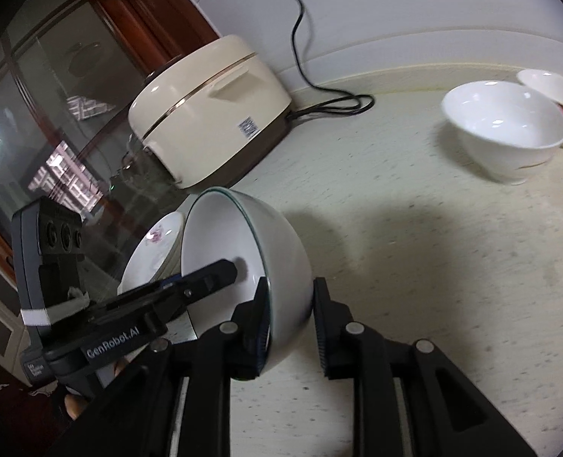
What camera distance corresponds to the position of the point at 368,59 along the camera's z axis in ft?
0.925

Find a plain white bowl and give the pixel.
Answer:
(504, 129)

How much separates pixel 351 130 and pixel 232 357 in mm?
295

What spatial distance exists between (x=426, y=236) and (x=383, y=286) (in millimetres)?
46

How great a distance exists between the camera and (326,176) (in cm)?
23.9

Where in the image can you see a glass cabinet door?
(53, 115)

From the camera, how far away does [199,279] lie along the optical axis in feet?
0.432

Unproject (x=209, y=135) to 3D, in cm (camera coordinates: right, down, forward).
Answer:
(-10.2, -13.0, 29.4)

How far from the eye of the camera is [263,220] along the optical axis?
10.0 cm

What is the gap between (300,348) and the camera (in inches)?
5.22

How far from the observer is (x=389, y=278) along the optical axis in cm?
13.1

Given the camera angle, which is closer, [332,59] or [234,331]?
[234,331]

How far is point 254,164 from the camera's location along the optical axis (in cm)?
35.7

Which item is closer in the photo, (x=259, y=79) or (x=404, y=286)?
(x=404, y=286)

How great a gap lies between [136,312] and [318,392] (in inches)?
4.17

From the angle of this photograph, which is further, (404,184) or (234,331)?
(404,184)

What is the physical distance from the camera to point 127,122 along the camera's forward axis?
44.6 centimetres

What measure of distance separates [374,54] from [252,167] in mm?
280

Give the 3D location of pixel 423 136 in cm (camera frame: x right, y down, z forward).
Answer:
(14.9, -9.8, 19.6)
